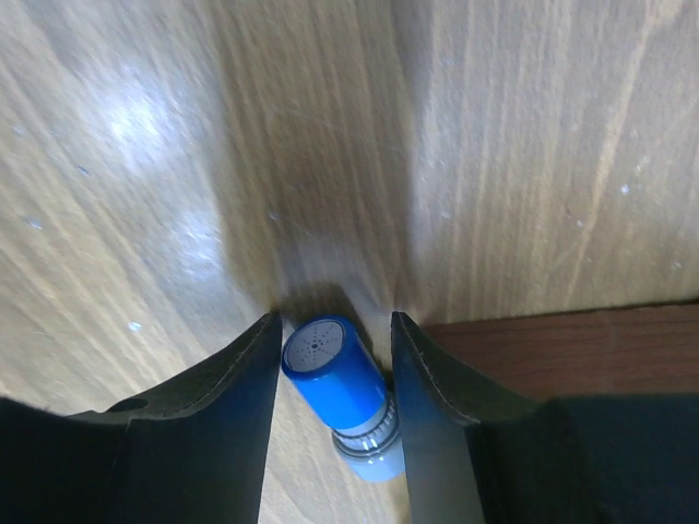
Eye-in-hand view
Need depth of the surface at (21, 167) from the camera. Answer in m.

0.110 meters.

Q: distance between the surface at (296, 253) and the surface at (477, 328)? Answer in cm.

7.5 centimeters.

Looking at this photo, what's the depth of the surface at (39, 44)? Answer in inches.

3.7 inches.

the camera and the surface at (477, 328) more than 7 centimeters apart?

Yes.

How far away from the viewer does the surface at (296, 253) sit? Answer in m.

0.137 meters.

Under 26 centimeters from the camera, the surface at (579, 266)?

Yes.

